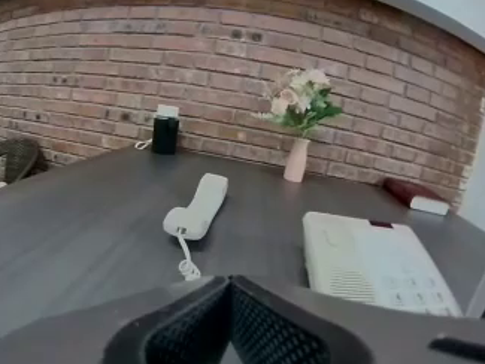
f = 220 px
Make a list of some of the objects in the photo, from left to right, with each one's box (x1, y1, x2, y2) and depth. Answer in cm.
1. black pen holder: [151, 116, 179, 155]; 69.1 cm
2. white telephone handset: [163, 173, 228, 280]; 26.3 cm
3. pink flower vase: [284, 137, 310, 182]; 64.9 cm
4. white telephone base: [303, 212, 461, 316]; 19.6 cm
5. dark red book: [382, 178, 449, 216]; 56.5 cm

